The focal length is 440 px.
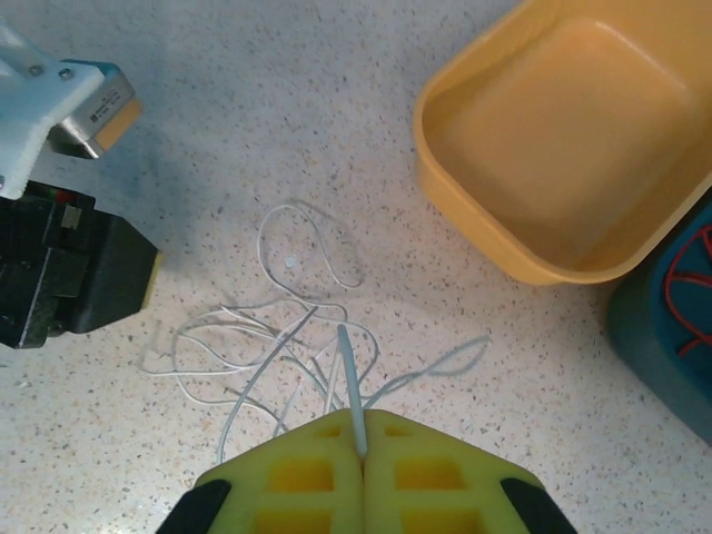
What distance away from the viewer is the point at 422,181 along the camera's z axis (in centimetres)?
29.1

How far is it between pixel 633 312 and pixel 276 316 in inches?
8.66

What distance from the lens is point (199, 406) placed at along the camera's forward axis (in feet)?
0.909

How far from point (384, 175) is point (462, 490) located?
10.93 inches

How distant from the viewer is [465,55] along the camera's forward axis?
0.884 ft

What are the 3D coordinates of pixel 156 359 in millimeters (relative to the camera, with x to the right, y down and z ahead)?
(-132, 58, 283)

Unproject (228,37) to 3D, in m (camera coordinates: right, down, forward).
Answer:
(-0.103, -0.187, 0.346)

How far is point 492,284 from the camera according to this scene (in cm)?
30.3

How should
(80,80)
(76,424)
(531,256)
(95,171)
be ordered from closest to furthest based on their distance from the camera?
(80,80)
(531,256)
(76,424)
(95,171)

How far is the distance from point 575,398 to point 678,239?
0.383ft

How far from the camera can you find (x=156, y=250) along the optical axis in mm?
237

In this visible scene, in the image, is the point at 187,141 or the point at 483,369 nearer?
the point at 483,369

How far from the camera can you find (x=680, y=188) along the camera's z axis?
0.274 meters

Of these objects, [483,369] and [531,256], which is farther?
[483,369]

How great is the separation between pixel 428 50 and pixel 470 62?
83mm

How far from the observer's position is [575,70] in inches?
13.52

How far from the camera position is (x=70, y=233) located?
0.610 feet

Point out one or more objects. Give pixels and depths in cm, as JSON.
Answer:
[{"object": "orange bin", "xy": [567, 134], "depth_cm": 33.0}]
